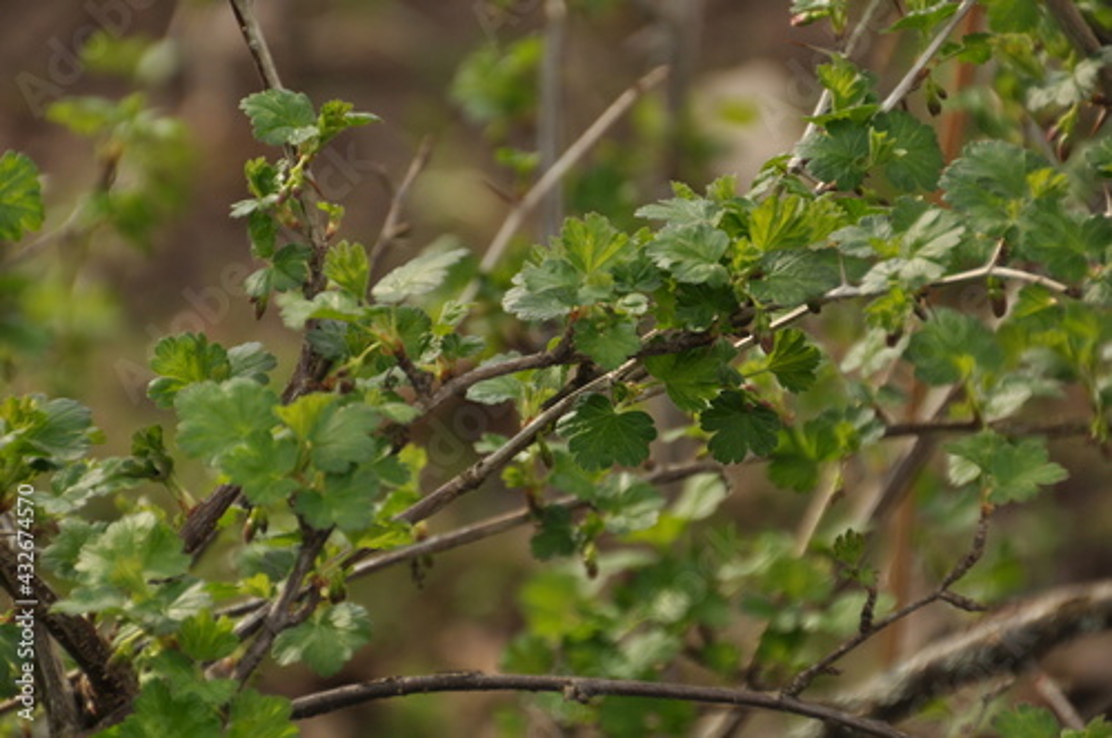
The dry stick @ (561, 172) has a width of 0.5 centimetres.
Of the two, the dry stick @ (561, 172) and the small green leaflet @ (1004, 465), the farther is the dry stick.
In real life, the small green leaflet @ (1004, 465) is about 2.8 centimetres long.
